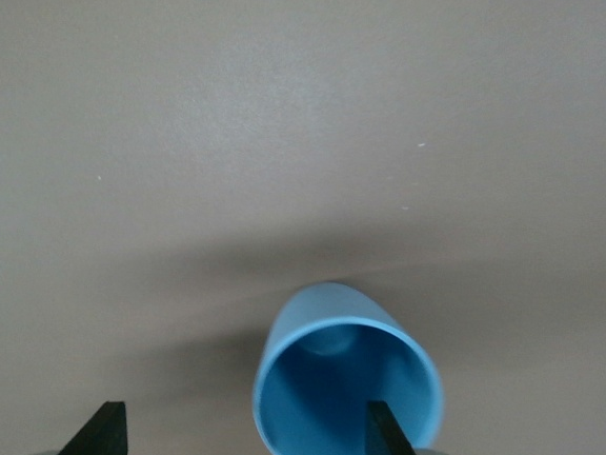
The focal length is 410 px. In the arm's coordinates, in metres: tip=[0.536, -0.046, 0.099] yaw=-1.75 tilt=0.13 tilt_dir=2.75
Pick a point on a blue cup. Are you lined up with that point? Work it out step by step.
Blue cup: at (348, 403)
Where the gripper would land: (260, 320)
Offset right in the image ~ 0.053 m
Offset up in the image ~ -0.041 m
Image right, in the arm's axes = (cos(yaw), sin(yaw)) = (cos(-1.75), sin(-1.75)) = (-0.178, -0.984)
Image up, in the arm's axes = (-sin(yaw), cos(yaw)) = (0.984, -0.178)
Move = offset right * image right + offset up * image up = 0.053 * (-0.178, -0.984) + (-0.041) * (0.984, -0.178) = (-0.050, -0.045) m
New position = tip + move = (0.536, -0.046) + (-0.050, -0.045) = (0.486, -0.091) m
Distance to move = sqrt((-0.050)**2 + (-0.045)**2) = 0.067 m
Lined up (within 0.02 m)? 0.067 >= 0.02, so no
